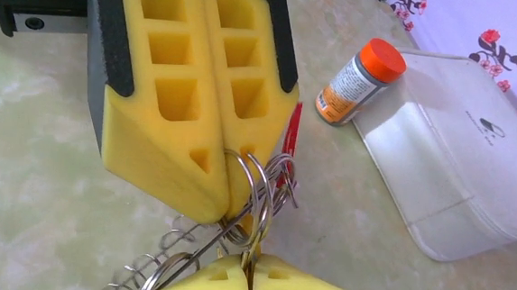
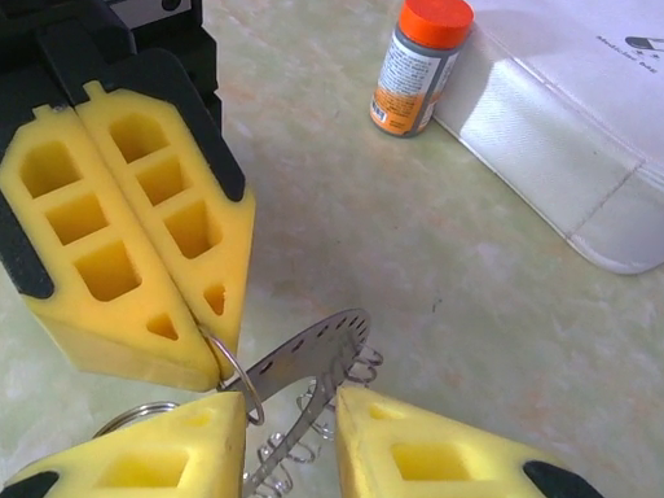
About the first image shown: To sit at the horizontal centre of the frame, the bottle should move left.
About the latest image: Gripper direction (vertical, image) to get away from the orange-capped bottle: down.
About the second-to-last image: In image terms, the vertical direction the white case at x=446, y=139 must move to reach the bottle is up.
